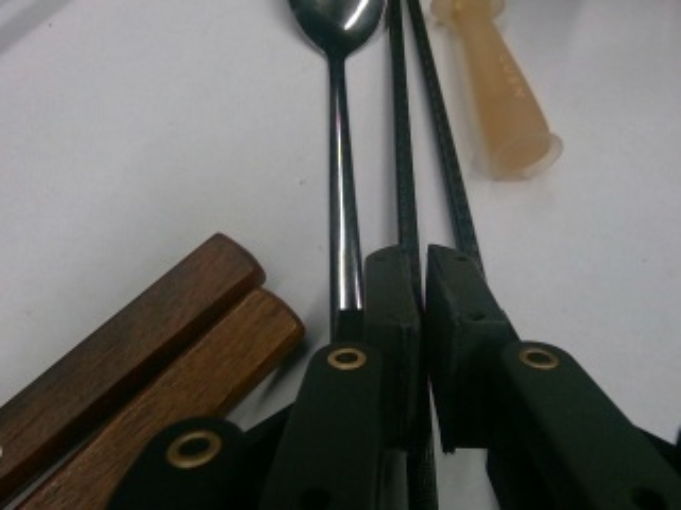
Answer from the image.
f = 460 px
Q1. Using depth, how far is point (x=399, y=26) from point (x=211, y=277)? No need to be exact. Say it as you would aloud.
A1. twelve centimetres

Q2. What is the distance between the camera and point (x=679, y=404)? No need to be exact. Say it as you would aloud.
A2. eleven centimetres

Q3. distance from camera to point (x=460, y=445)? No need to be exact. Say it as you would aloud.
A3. eight centimetres

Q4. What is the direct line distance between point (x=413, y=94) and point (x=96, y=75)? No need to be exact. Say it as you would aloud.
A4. ten centimetres

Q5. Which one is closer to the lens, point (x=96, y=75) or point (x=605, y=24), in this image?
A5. point (x=96, y=75)

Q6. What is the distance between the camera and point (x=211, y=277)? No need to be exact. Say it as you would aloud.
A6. eleven centimetres

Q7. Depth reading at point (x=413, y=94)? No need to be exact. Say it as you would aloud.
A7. fifteen centimetres

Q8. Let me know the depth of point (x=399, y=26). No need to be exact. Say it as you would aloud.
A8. sixteen centimetres

